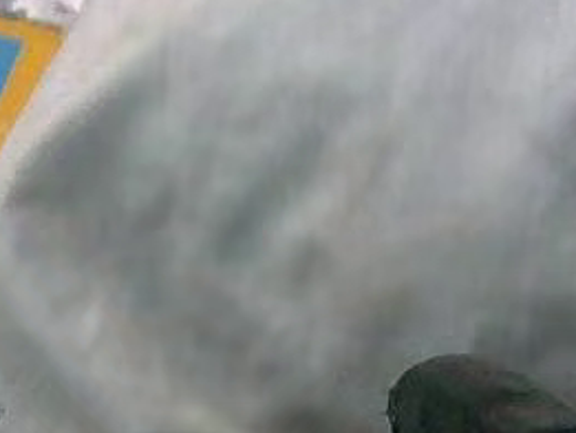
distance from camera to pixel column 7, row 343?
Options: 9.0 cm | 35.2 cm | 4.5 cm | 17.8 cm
17.8 cm
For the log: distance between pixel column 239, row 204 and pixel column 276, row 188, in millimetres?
8 mm
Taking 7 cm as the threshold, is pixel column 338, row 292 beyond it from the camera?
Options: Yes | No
Yes
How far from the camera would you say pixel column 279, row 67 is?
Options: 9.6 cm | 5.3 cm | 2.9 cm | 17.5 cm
17.5 cm
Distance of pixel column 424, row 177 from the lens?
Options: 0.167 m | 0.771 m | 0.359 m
0.167 m
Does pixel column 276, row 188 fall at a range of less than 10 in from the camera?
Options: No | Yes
Yes
